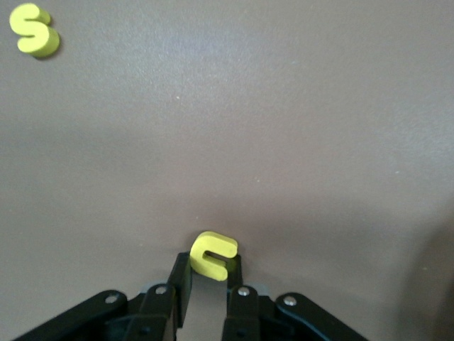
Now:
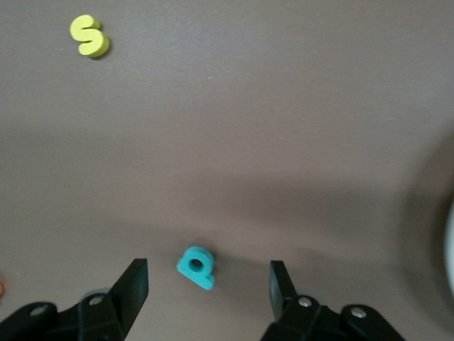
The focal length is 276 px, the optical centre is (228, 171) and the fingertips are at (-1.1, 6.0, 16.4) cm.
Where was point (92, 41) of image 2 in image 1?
[35, 36]
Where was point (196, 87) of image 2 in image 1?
[159, 106]
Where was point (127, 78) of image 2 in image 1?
[76, 87]
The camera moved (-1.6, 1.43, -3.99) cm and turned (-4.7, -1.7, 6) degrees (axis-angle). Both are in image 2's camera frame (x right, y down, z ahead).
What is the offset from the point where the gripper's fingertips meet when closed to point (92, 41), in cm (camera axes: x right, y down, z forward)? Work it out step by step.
Match in image 1: (35, 36)
Lens distortion: small
Without the rotation = (35, 36) rotated by (4.7, 1.7, -6) degrees = (25, 31)
Shift in x = 25 - 92 = -67 px
Pixels from centre = 25 - 228 = -203 px
Depth = (focal length * move right - pixels from centre * move ahead) / shift = (276 * (-1.6) - (-203) * (-3.99)) / (-67) = (-441.6 - 809.97) / (-67) = -1251.57 / (-67) = 18.7 cm
Right of the camera ≈ -9.4 cm
Down from the camera ≈ -8.9 cm
From the fingertips = (right, down, depth) - fingertips = (-9.4, -8.9, 18.7) - (-1.1, 6.0, 16.4) = (-8.3, -14.9, 2.3) cm
Is that point where the fingertips would close? no
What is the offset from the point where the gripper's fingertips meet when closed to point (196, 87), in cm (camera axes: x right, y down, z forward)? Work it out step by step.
Match in image 1: (159, 106)
Lens distortion: small
Without the rotation = (159, 106) rotated by (4.7, 1.7, -6) degrees = (159, 90)
Shift in x = 159 - 196 = -37 px
Pixels from centre = 159 - 228 = -69 px
Depth = (focal length * move right - pixels from centre * move ahead) / shift = (276 * (-1.6) - (-69) * (-3.99)) / (-37) = (-441.6 - 275.31) / (-37) = -716.91 / (-37) = 19.4 cm
Right of the camera = (x - centre x) * depth / focal length = (196 - 228) * 19.4 / 276 = -2.2 cm
Down from the camera = (y - centre y) * depth / focal length = (87 - 171) * 19.4 / 276 = -5.9 cm
From the fingertips = (right, down, depth) - fingertips = (-2.2, -5.9, 19.4) - (-1.1, 6.0, 16.4) = (-1.1, -11.9, 3.0) cm
Is that point where the fingertips would close? no
